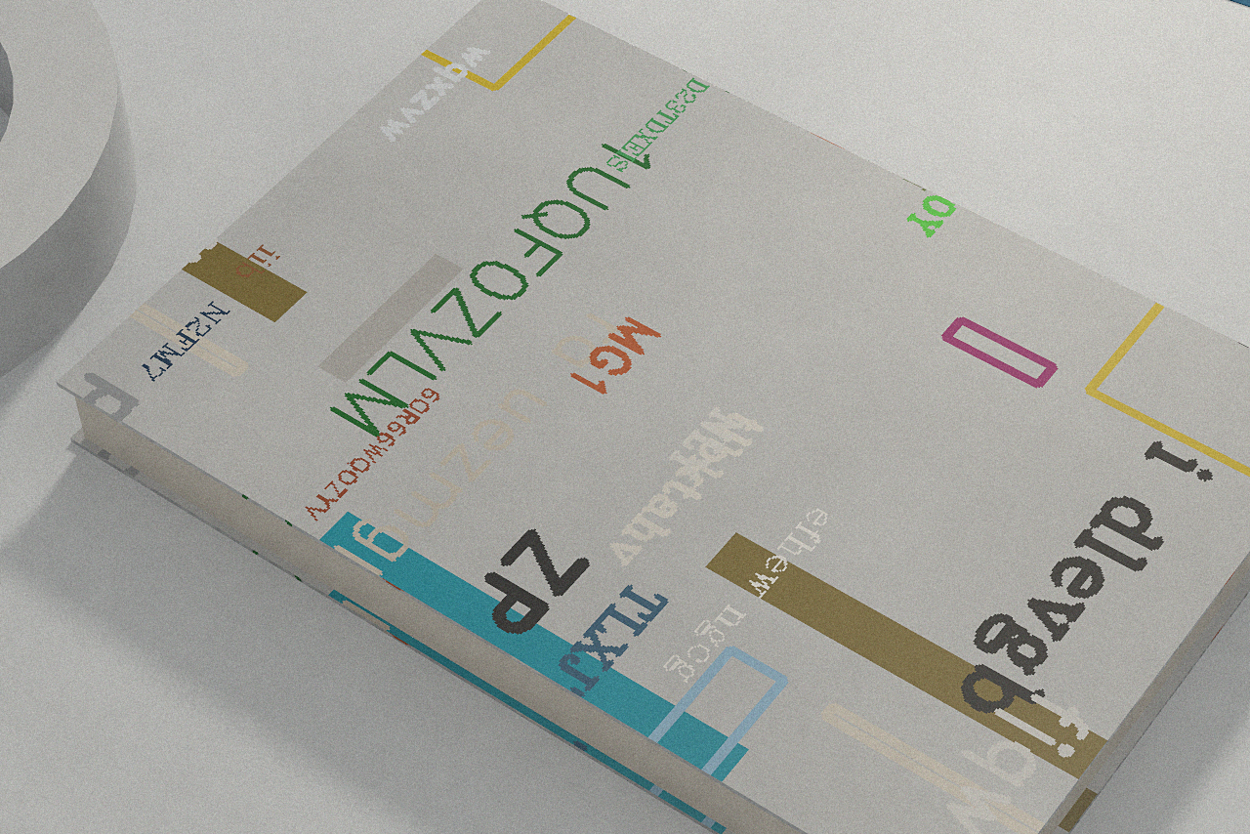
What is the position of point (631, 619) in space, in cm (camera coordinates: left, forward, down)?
(-0.1, 47.1, 3.2)

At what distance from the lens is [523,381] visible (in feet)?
1.65

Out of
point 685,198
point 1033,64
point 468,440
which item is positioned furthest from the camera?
point 1033,64

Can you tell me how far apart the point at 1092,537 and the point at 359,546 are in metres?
0.12

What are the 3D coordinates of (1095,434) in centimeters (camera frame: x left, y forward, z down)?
(-7.7, 49.3, 0.3)

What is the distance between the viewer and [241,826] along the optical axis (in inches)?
18.35

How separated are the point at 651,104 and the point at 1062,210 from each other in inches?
3.05

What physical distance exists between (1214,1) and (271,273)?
0.641 feet

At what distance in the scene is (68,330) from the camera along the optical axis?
53.3 cm

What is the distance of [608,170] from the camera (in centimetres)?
53.4

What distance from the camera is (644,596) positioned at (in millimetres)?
474

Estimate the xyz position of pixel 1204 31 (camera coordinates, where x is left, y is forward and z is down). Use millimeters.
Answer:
(-112, 578, -74)

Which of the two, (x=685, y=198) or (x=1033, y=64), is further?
(x=1033, y=64)

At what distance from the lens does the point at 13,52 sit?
545 millimetres

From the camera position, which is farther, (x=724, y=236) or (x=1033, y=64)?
(x=1033, y=64)

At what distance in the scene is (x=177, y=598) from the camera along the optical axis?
49.5 centimetres

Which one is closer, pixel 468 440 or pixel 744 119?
pixel 468 440

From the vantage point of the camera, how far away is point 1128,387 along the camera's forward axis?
1.639 ft

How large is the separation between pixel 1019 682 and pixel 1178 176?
0.13m

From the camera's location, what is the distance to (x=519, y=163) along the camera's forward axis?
0.54m

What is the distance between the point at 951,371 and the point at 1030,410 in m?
0.01

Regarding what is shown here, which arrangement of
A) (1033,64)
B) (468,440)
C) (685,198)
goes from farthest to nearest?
1. (1033,64)
2. (685,198)
3. (468,440)

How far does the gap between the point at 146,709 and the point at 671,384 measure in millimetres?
102
